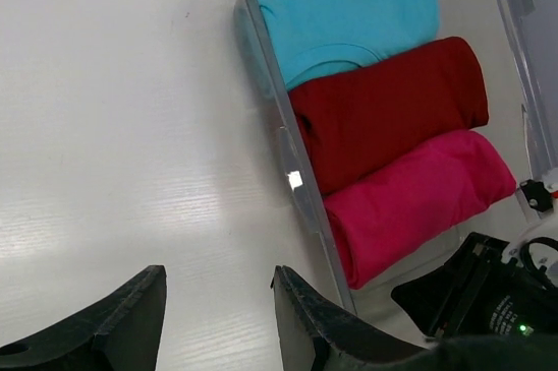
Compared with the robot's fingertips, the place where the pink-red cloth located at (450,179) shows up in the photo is higher.
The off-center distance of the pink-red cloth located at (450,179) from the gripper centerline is 23 cm right.
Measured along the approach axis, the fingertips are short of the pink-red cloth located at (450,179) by 22 cm.
